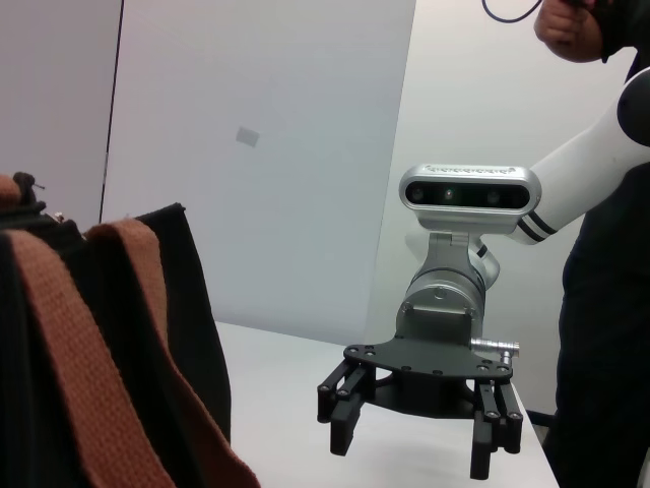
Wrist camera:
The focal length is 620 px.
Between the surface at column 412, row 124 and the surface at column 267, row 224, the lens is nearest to the surface at column 267, row 224.
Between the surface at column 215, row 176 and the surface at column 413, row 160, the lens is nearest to the surface at column 215, row 176.
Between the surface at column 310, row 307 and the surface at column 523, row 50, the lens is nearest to the surface at column 310, row 307.
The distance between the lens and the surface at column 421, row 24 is 1.8m.
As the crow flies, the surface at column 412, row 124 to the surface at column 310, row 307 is 1.1m.
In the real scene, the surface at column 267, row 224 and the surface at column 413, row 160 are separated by 1.0m, point to point.
